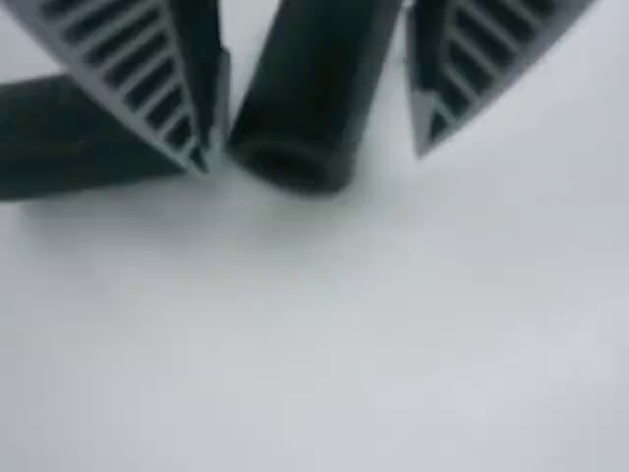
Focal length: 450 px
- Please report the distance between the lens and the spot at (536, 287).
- 156 mm
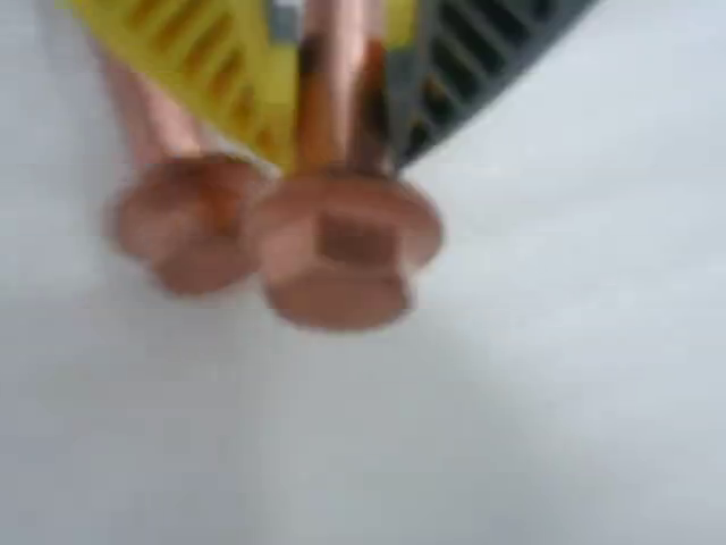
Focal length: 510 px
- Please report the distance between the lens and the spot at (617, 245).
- 132 mm
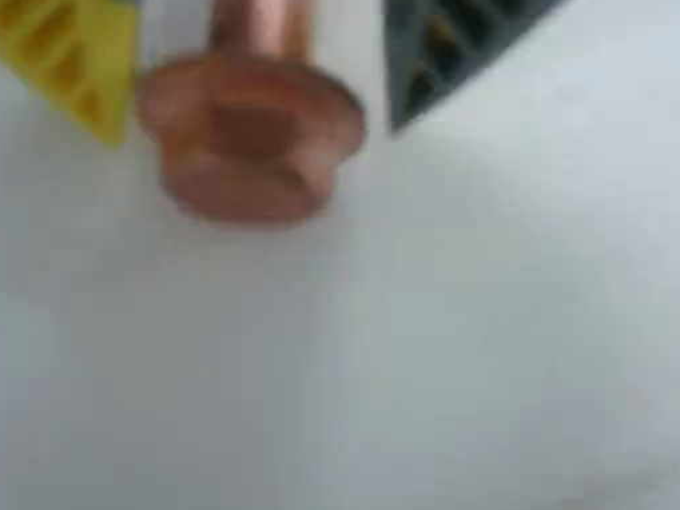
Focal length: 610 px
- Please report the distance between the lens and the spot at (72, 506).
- 147 mm
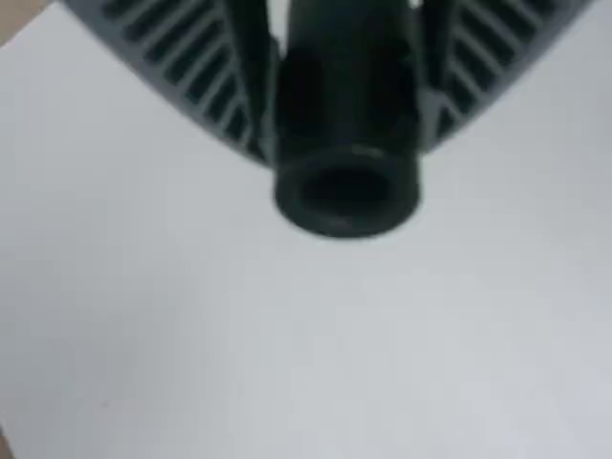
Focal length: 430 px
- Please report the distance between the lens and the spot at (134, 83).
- 244 mm
